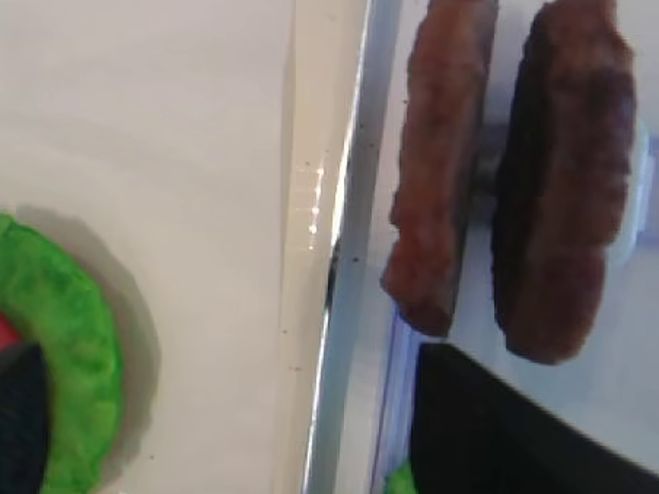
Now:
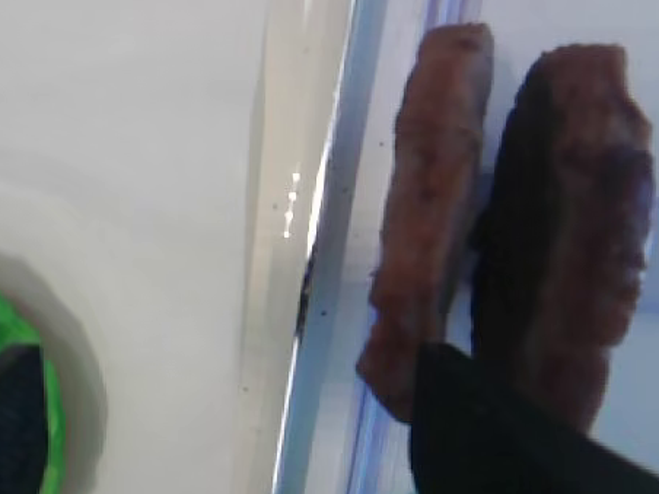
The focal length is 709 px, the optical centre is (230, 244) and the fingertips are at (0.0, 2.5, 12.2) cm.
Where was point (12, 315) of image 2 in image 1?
[72, 266]
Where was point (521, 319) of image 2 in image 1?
[526, 231]
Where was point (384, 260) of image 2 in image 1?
[401, 181]
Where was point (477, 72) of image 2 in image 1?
[480, 17]
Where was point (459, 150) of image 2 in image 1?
[463, 83]
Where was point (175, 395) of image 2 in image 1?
[221, 338]
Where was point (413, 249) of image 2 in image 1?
[426, 169]
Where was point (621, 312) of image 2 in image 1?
[611, 213]
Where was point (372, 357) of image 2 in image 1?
[394, 269]
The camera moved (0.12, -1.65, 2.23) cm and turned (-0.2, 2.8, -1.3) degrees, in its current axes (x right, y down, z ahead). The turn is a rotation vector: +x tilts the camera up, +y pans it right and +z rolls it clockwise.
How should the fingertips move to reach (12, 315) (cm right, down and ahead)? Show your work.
Match in image 1: (72, 266)
Lens distortion: small
Without the rotation = (72, 266) rotated by (0.2, -2.8, 1.3) degrees = (35, 260)
Parallax in y = 260 - 315 = -55 px
Pixels from centre = 260 - 244 = 16 px
Depth = (focal length · move down - pixels from centre · move ahead) / parallax = (709 · (-1.65) - 16 · 2.23) / (-55) = (-1169.85 - 35.68) / (-55) = -1205.53 / (-55) = 21.9 cm
Right of the camera = (x - centre x) · depth / focal length = (12 - 230) · 21.9 / 709 = -6.7 cm
Down from the camera = (y - centre y) · depth / focal length = (315 - 244) · 21.9 / 709 = 2.2 cm
From the fingertips = (right, down, depth) - fingertips = (-6.7, 2.2, 21.9) - (0.0, 2.5, 12.2) = (-6.7, -0.3, 9.7) cm
Would closing now pinch that exact spot? no
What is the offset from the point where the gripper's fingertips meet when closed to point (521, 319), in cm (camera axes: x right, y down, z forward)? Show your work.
Match in image 1: (526, 231)
Lens distortion: small
Without the rotation = (526, 231) rotated by (0.2, -2.8, 1.3) degrees = (486, 235)
Parallax in y = 235 - 319 = -84 px
Pixels from centre = 235 - 244 = -9 px
Depth = (focal length · move down - pixels from centre · move ahead) / parallax = (709 · (-1.65) - (-9) · 2.23) / (-84) = (-1169.85 - (-20.07)) / (-84) = -1149.78 / (-84) = 13.7 cm
Right of the camera = (x - centre x) · depth / focal length = (521 - 230) · 13.7 / 709 = 5.6 cm
Down from the camera = (y - centre y) · depth / focal length = (319 - 244) · 13.7 / 709 = 1.4 cm
From the fingertips = (right, down, depth) - fingertips = (5.6, 1.4, 13.7) - (0.0, 2.5, 12.2) = (5.6, -1.1, 1.5) cm
Would closing now pinch that exact spot? no
